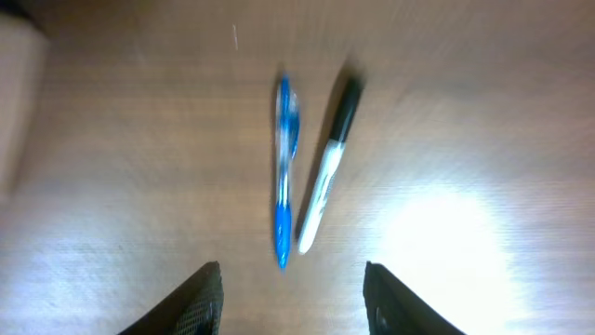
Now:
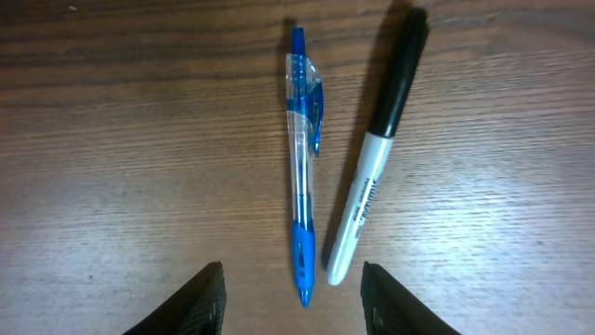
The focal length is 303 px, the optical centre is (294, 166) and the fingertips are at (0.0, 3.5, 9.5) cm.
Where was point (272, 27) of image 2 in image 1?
[270, 67]
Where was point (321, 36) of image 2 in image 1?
[299, 79]
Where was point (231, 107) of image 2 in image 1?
[236, 119]
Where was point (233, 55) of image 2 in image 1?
[242, 83]
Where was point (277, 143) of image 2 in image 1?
[267, 148]
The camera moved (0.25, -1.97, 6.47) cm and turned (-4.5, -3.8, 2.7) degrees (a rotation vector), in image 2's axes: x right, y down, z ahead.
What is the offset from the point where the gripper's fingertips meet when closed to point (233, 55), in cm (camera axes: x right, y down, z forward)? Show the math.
In image 1: (242, 83)
Lens distortion: small
Corrected for the turn = (242, 83) rotated by (4.5, 3.8, -2.7) degrees = (257, 60)
Parallax in x = 257 − 233 = 24 px
Pixels from centre = 257 − 294 = -37 px
Depth = (focal length × move right − pixels from centre × move ahead) / parallax = (303 × 0.25 − (-37) × 6.47) / 24 = (75.75 − (-239.39)) / 24 = 315.14 / 24 = 13.1 cm
Right of the camera = (x − centre x) × depth / focal length = (233 − 294) × 13.1 / 303 = -2.6 cm
Down from the camera = (y − centre y) × depth / focal length = (55 − 166) × 13.1 / 303 = -4.8 cm
Offset = (right, down, depth) − fingertips = (-2.6, -4.8, 13.1) − (0.0, 3.5, 9.5) = (-2.6, -8.3, 3.6) cm
If I closed now, would that point be between the fingertips? no
